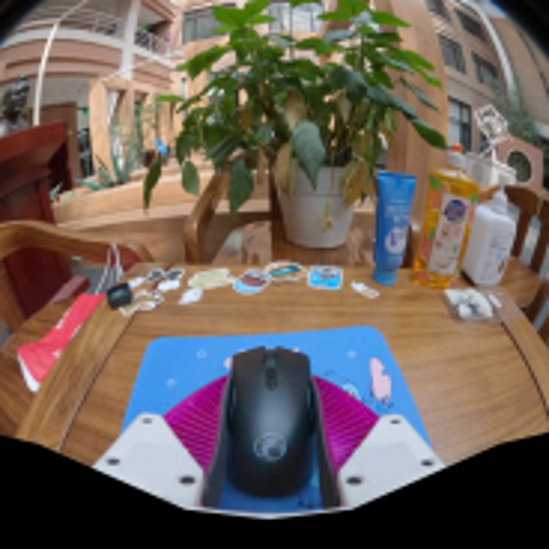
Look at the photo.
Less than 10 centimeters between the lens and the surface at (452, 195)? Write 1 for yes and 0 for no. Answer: 0
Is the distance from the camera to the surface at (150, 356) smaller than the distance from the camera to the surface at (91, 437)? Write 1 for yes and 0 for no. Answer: 0
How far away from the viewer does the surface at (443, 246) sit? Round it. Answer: 32 centimeters
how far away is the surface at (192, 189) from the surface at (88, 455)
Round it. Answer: 84 centimeters
